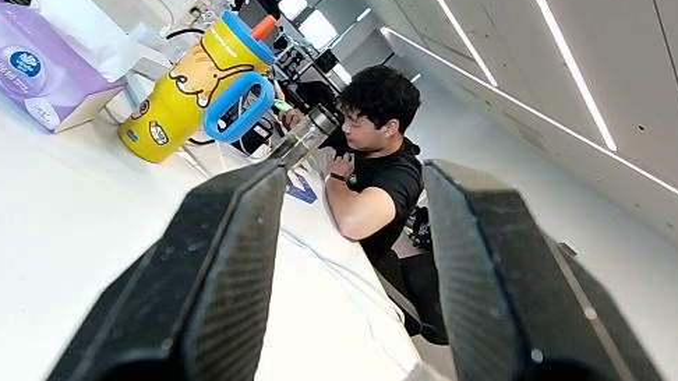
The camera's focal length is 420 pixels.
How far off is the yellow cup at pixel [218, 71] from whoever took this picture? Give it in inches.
~19.6 in
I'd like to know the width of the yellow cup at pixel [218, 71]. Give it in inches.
~4.5 in
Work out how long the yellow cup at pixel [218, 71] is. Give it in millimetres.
~203 mm
